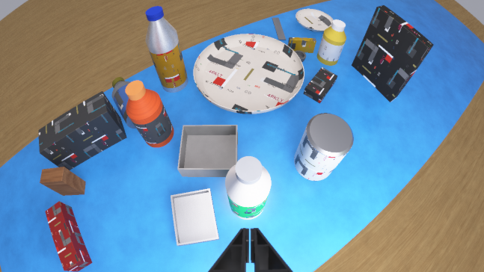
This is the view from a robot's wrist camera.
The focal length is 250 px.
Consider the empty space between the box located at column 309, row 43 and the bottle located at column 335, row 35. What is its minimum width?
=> 0.011m
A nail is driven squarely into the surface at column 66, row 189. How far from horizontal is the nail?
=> 0 deg
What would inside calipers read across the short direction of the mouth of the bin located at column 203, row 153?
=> 0.081m
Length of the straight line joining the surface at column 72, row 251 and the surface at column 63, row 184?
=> 0.117m
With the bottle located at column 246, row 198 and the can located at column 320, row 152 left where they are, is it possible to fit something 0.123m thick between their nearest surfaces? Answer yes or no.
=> no
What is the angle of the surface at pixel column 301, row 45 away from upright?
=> 0 deg
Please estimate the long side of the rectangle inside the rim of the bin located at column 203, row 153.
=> 0.094m
